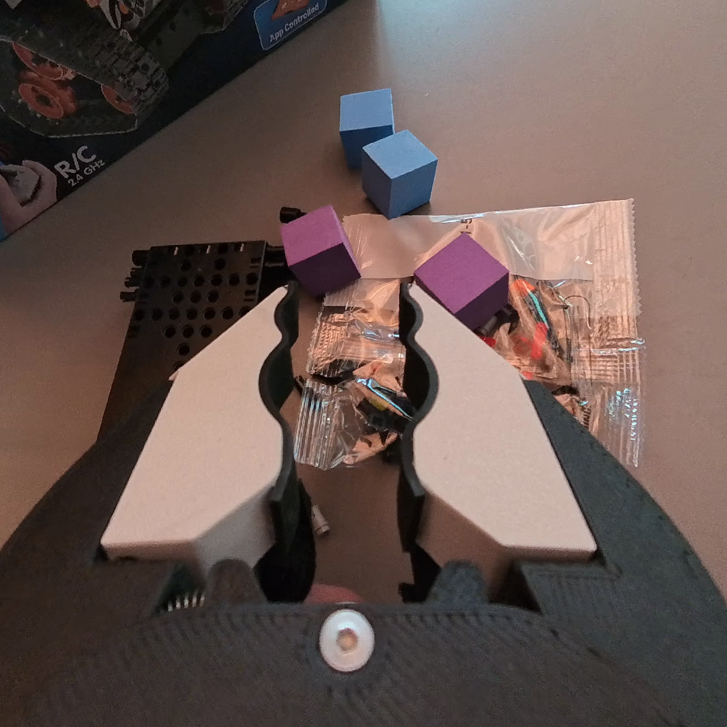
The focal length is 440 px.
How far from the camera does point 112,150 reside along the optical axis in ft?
0.805

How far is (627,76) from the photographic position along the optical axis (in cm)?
22.2

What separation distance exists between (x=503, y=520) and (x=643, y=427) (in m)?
0.127

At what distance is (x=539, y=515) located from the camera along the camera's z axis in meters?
0.069

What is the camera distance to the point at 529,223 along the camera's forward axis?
19.1 cm

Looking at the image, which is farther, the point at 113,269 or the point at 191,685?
the point at 113,269

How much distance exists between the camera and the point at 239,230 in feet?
0.731

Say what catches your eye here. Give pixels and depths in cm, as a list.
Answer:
- black perforated plate (189, 293): 18.5 cm

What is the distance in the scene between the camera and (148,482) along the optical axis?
0.072 metres

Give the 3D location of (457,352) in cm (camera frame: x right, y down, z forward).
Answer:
(2.1, -0.3, 10.2)

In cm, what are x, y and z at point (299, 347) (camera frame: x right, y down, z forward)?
(-2.9, -0.8, 19.6)

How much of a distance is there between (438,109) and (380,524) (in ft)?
0.696

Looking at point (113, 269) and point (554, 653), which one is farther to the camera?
point (113, 269)

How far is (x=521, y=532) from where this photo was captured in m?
0.067

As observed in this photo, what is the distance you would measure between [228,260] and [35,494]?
0.428ft

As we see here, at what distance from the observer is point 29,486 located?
0.625 feet

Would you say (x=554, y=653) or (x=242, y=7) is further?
(x=242, y=7)

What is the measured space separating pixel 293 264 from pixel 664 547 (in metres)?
0.149
